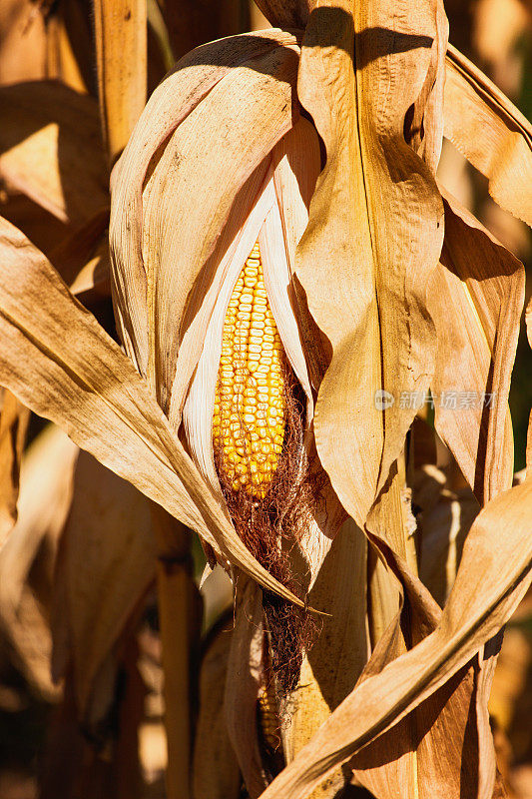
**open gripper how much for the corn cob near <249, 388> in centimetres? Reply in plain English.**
I'd put it at 3.9 cm.

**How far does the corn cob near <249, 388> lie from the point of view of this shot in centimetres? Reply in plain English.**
I'd say 70.3 cm.

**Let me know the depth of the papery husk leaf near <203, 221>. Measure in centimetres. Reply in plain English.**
Roughly 68.3 cm from the viewpoint.

